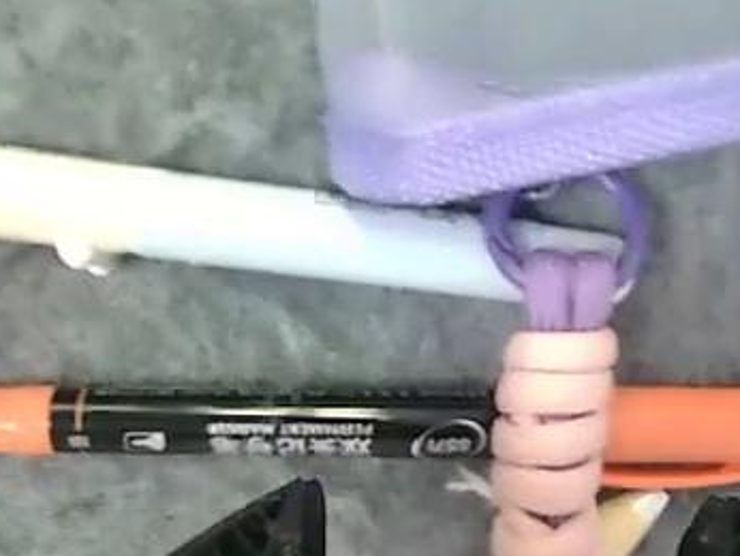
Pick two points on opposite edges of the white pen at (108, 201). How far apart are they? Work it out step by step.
Physical size: about 1.5 cm
Endpoints: (99, 269), (114, 163)
Size in the image = sqrt((114 - 99)^2 + (269 - 163)^2) = 107 px
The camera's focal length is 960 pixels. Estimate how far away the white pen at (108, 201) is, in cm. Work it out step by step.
Depth = focal length * physical size / size in the image = 960 * 1.5 / 107 = 13.5 cm
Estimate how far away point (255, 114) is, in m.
0.137
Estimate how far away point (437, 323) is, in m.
0.148
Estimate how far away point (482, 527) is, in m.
0.160
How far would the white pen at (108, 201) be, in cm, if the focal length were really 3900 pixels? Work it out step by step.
Depth = focal length * physical size / size in the image = 3900 * 1.5 / 107 = 54.7 cm
